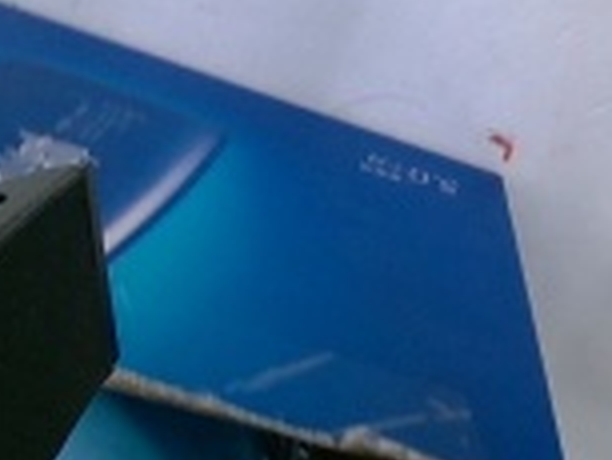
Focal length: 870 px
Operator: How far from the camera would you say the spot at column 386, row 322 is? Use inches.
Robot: About 7.6 in
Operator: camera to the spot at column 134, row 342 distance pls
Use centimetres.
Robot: About 16.1 cm
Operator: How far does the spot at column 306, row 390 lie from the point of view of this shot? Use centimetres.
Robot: About 16.3 cm
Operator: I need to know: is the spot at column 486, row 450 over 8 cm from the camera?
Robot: Yep
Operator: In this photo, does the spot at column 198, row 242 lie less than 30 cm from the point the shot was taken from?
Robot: Yep
